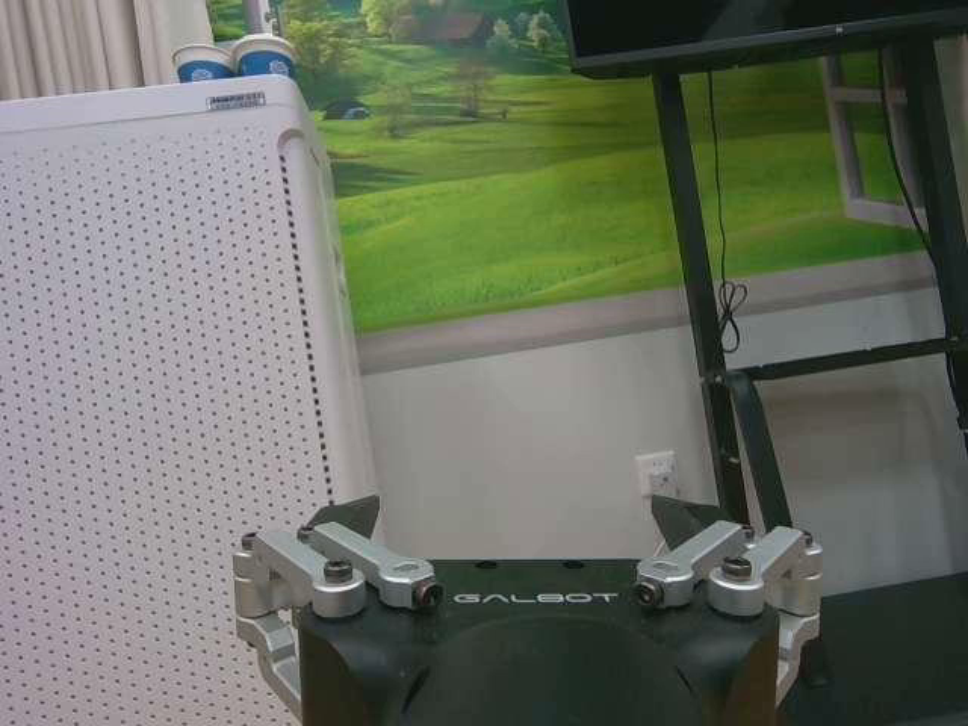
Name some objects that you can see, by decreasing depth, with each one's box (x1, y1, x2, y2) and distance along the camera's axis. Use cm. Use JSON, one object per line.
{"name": "black cable", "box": [706, 71, 749, 354], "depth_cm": 126.0}
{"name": "white wall socket", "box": [635, 451, 681, 498], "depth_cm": 125.3}
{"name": "black metal TV stand", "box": [653, 38, 968, 529], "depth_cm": 114.8}
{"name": "beige curtain", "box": [0, 0, 212, 100], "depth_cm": 105.5}
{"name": "blue paper cup", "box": [233, 33, 295, 77], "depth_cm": 85.5}
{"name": "blue paper cup", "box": [174, 44, 234, 83], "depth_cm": 85.2}
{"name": "white perforated cabinet", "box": [0, 77, 375, 726], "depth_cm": 72.4}

